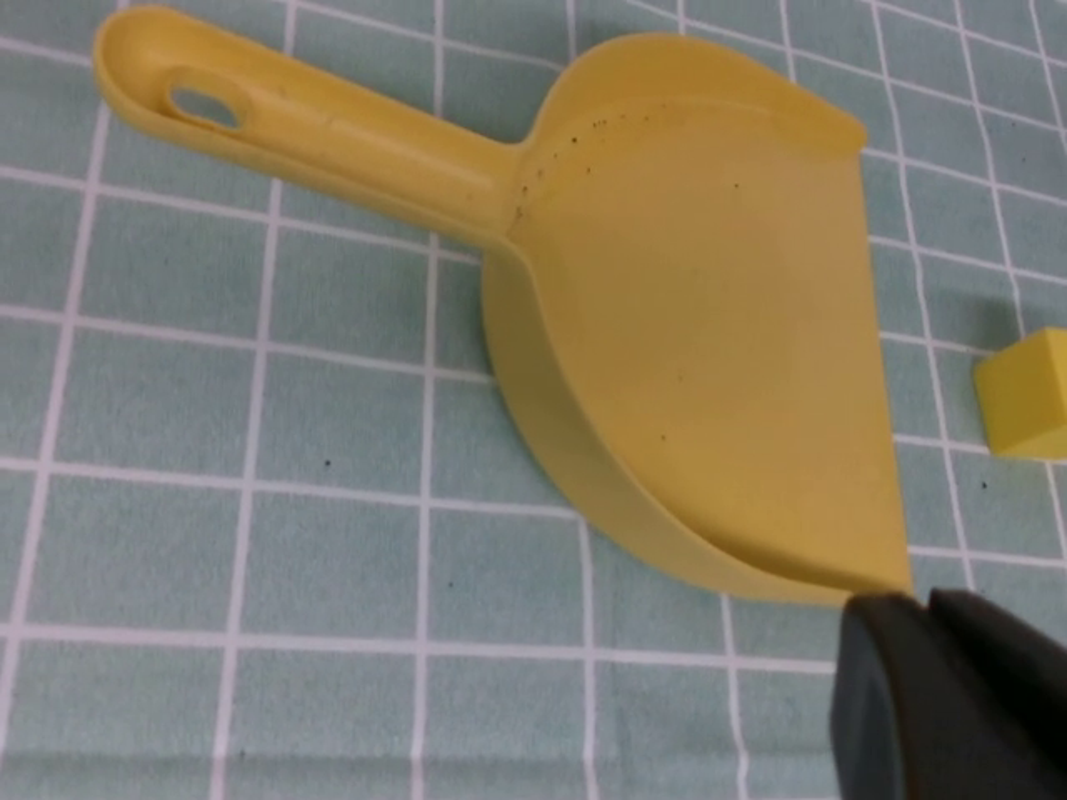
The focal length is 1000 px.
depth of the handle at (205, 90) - 25.4 cm.
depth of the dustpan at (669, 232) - 37.0 cm.
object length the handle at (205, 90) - 11.1 cm.
